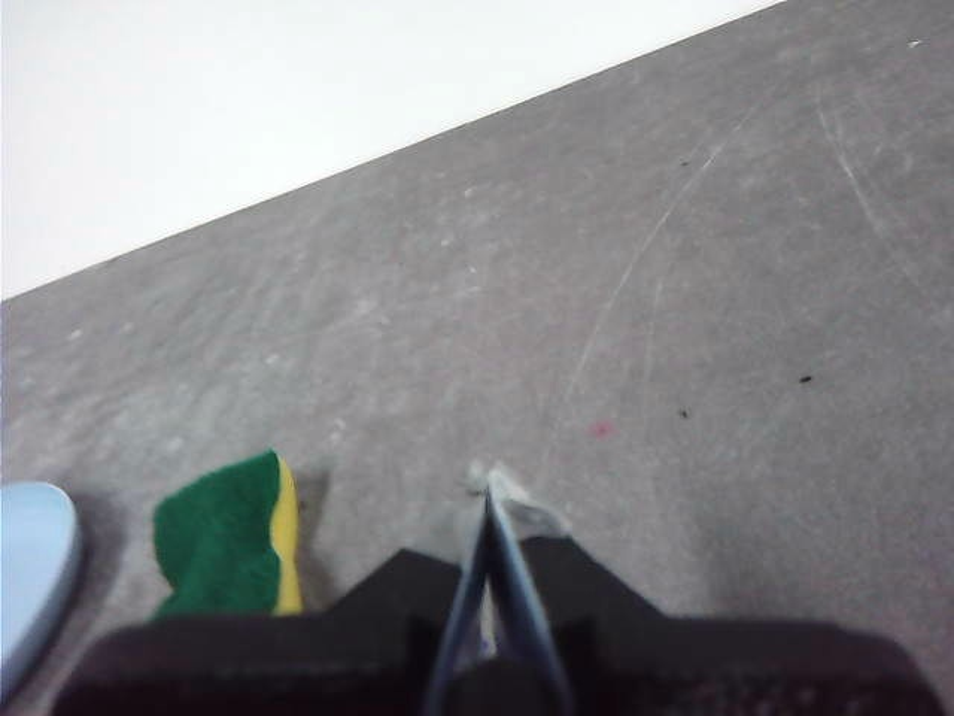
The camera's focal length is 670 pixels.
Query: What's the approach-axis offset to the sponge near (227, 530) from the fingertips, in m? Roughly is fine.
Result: 0.14 m.
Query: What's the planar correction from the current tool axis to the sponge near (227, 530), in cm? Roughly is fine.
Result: Left 12 cm; down 11 cm.
